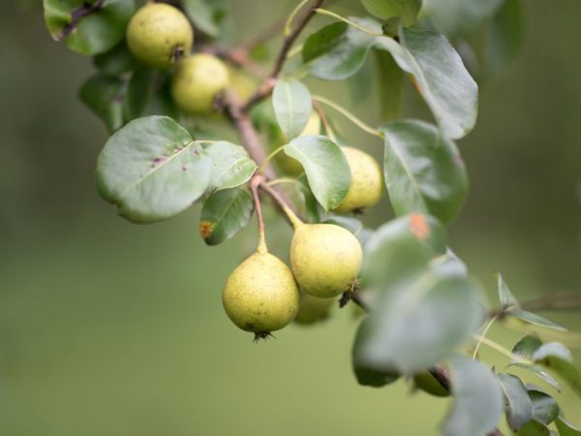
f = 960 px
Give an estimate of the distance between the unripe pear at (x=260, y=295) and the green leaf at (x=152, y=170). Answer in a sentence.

Measured in 3D, the distance from the unripe pear at (x=260, y=295) to the green leaf at (x=152, y=170) is 6.6 centimeters.

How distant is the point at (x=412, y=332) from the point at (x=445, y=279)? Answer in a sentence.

A string stretched from the point at (x=445, y=279) to the point at (x=412, y=332) would measure 2.5 centimeters.

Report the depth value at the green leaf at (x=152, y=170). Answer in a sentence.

The distance from the camera to the green leaf at (x=152, y=170) is 38.0 centimeters.

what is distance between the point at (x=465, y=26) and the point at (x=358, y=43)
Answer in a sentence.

The 3D distance between the point at (x=465, y=26) and the point at (x=358, y=43) comes to 9.1 centimeters.

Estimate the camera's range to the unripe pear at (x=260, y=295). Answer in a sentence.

In this image, the depth of the unripe pear at (x=260, y=295) is roughly 38.8 centimeters.

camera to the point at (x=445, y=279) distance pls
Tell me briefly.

The depth of the point at (x=445, y=279) is 31.5 centimeters.

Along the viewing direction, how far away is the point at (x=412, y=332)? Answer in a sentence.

Seen from the camera, the point at (x=412, y=332) lies at a depth of 30.0 centimeters.

